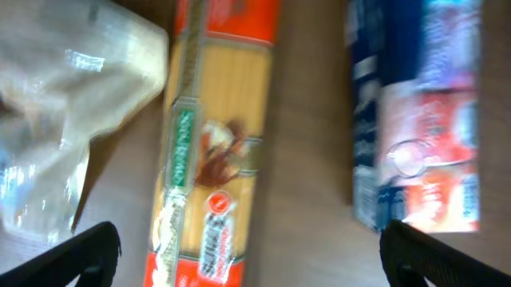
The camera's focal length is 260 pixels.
Q: From the camera's view, if the gripper moved a little rightward, would the space between it and the multicoloured tissue pack at pixel (413, 37) get smaller or larger?
A: Smaller.
Q: With the origin at the multicoloured tissue pack at pixel (413, 37) and x increasing to the left in the image, is the orange spaghetti pack at pixel (226, 28)'s x coordinate negative or positive?
A: Positive.
